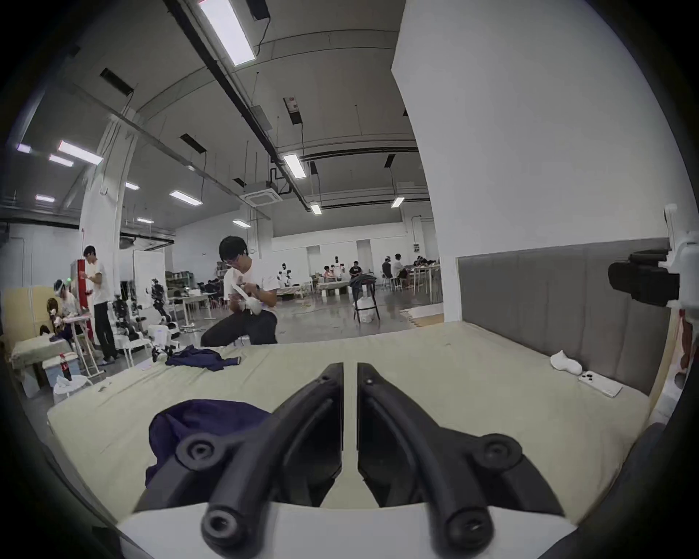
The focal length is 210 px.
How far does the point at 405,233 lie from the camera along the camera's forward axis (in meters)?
7.923

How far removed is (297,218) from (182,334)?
19.574ft

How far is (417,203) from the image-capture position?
794.0cm

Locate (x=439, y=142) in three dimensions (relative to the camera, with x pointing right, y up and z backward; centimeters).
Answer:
(64.6, 100.0, -119.1)

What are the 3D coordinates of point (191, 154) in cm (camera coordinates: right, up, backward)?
(-495.2, 396.2, -442.7)

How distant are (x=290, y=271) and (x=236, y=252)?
6.547 meters

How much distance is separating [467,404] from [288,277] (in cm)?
773.0

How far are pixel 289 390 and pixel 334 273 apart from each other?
7.164 metres

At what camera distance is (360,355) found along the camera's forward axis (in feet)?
2.828

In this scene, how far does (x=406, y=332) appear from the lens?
1077 mm

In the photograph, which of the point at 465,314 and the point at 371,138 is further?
the point at 371,138

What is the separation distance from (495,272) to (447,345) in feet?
1.295

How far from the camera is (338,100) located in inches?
158.23

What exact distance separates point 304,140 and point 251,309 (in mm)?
6036

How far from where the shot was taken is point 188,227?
24.207 ft

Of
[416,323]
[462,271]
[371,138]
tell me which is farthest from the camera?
[371,138]

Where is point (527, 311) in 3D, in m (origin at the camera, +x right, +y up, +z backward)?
(0.681, -0.120, -0.599)

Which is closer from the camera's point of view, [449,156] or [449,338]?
[449,338]

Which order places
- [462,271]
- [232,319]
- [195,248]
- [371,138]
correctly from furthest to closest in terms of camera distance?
[195,248] > [371,138] > [232,319] > [462,271]

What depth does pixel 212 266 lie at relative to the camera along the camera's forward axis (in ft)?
24.696

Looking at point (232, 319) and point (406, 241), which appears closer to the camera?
point (232, 319)

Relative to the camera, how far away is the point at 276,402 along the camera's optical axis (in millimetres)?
532

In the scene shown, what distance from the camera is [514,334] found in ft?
2.222
